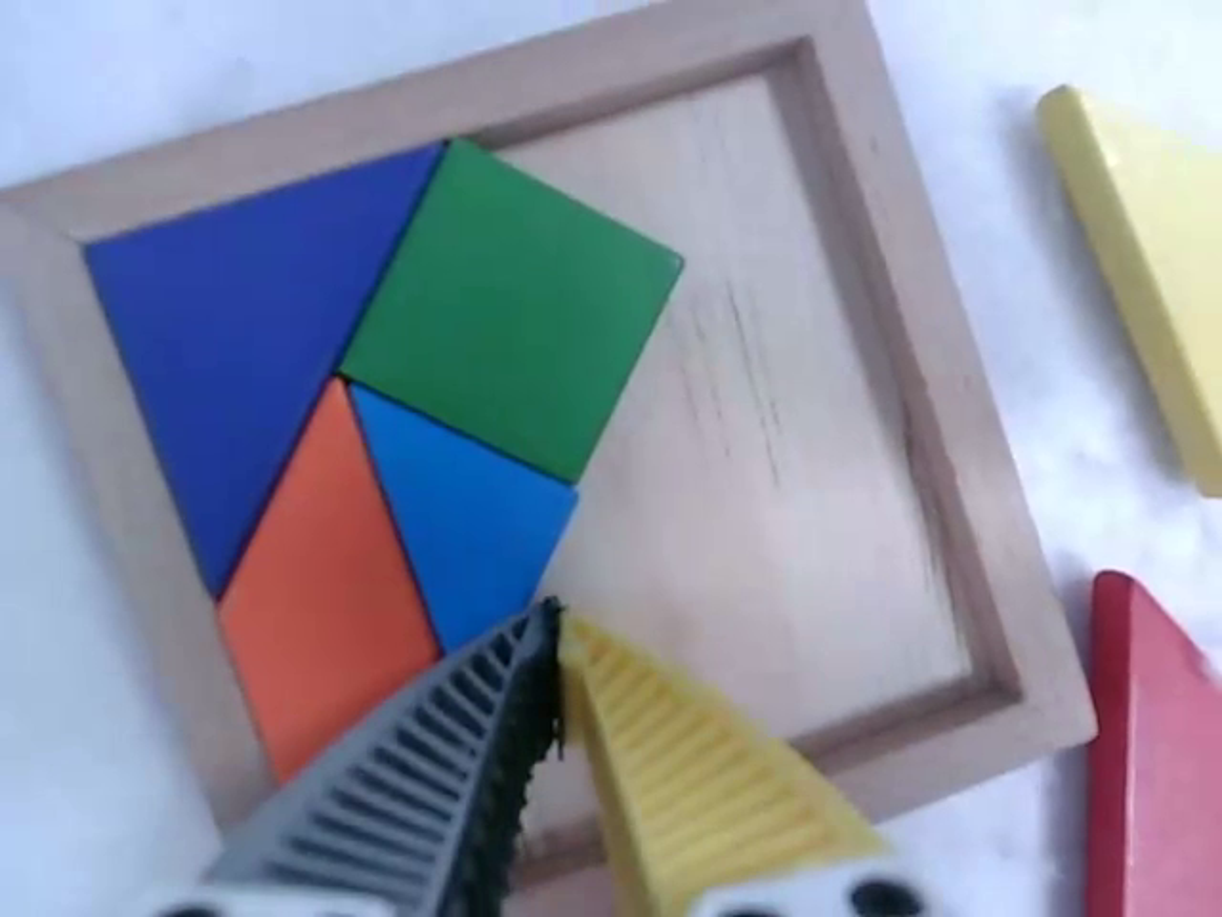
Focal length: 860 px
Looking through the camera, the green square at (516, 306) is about 0.12 metres away.
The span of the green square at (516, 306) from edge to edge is 0.03 metres.
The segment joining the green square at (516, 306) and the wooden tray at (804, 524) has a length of 0.05 metres.
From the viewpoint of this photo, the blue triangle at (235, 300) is 0.11 metres away.
